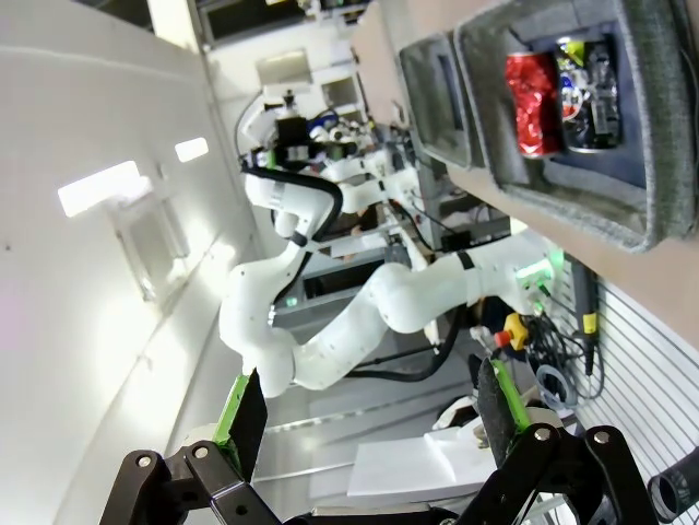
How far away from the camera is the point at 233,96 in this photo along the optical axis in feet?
16.422

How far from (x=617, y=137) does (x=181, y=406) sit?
2.833m

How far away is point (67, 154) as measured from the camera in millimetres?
1828

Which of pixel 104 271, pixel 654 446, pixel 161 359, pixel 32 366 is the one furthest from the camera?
pixel 161 359

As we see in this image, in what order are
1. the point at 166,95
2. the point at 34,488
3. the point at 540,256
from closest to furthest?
1. the point at 540,256
2. the point at 34,488
3. the point at 166,95

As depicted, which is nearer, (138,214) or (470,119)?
(470,119)

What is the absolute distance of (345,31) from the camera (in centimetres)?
449.8

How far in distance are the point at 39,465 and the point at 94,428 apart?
1.414ft

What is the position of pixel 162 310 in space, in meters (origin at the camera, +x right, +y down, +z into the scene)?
(-1.275, 0.264, 2.569)

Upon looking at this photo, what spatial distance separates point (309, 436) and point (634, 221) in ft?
13.187

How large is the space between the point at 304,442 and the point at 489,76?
12.952 ft

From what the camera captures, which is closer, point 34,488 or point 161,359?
point 34,488

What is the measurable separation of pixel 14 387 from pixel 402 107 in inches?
78.54

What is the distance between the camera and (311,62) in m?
4.820

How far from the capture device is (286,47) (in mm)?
4742

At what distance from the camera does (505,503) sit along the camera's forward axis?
0.236ft

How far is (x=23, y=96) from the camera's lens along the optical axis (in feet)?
4.762

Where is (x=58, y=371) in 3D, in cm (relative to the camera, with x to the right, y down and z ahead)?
(-133.0, 45.8, 146.9)

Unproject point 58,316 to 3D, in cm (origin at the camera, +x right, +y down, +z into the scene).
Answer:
(-138.2, 21.4, 156.4)

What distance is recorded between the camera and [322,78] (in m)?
4.899

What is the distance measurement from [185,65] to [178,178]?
1.768 m

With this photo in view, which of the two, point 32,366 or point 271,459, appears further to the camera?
point 271,459

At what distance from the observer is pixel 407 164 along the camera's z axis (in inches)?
72.98
